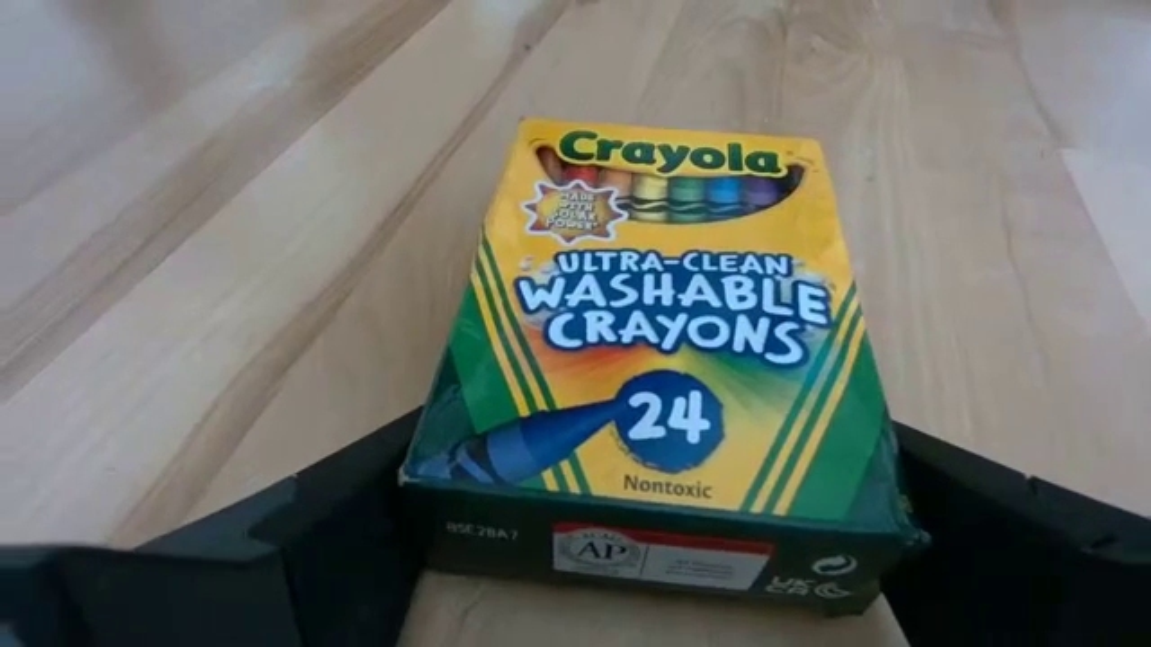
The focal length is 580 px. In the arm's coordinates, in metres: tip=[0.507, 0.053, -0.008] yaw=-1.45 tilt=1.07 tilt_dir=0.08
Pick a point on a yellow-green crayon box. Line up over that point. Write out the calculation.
Yellow-green crayon box: at (653, 448)
Where the gripper would land: (634, 425)
Offset right in the picture ≈ -0.002 m
Offset up in the picture ≈ -0.020 m
Picture right, in the arm's axes = (cos(yaw), sin(yaw)) = (cos(-1.45), sin(-1.45)) = (0.121, -0.993)
Picture up, in the arm's axes = (-sin(yaw), cos(yaw)) = (0.993, 0.121)
Move = offset right · picture right + offset up · picture up = -0.002 · (0.121, -0.993) + (-0.020) · (0.993, 0.121) = (-0.020, 0.000) m
New position = tip + move = (0.507, 0.053) + (-0.020, 0.000) = (0.487, 0.053) m
Distance to move = √((-0.020)² + 0.000²) = 0.02000 m
Already lined up (within 0.02 m)? 0.02000 ≥ 0.02, so no
